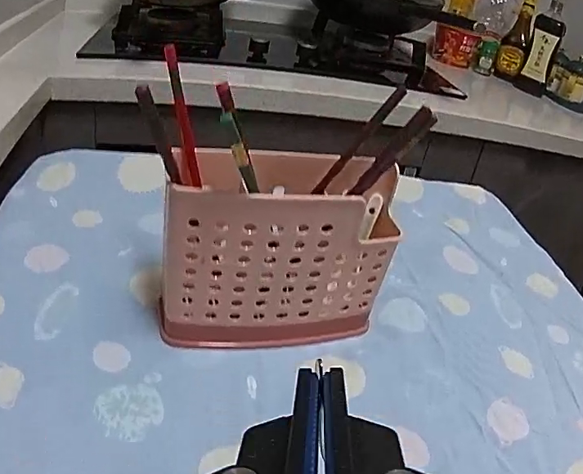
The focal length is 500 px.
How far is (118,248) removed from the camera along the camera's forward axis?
471 mm

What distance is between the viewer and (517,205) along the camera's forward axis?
40.10 inches

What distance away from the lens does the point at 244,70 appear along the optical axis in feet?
2.746

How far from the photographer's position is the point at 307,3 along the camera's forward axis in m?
1.249

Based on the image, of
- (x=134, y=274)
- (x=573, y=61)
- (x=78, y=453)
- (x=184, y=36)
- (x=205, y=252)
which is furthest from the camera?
(x=573, y=61)

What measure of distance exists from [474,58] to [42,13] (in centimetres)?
108.8

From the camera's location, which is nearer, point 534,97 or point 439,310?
point 439,310

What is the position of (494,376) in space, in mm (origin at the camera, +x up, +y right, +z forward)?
(-126, 182, 416)

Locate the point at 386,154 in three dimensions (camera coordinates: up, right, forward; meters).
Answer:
(0.056, 0.064, 0.334)

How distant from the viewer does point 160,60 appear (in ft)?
2.681

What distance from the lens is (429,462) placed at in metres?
0.333

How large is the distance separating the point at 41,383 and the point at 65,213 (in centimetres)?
23.1

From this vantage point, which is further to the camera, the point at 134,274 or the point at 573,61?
the point at 573,61

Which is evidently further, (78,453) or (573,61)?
(573,61)

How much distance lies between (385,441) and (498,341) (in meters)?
0.413

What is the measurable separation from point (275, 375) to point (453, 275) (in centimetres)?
25.3

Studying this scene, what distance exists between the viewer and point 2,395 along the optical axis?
30.7cm

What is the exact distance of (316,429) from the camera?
0.325 ft

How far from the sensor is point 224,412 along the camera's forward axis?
13.52 inches

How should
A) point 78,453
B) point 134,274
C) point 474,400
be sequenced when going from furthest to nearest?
point 134,274
point 474,400
point 78,453

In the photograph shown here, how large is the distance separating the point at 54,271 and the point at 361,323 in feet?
0.936

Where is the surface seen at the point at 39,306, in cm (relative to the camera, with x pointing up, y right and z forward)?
(-5.8, -21.4, 38.7)

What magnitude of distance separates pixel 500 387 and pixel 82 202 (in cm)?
46.9
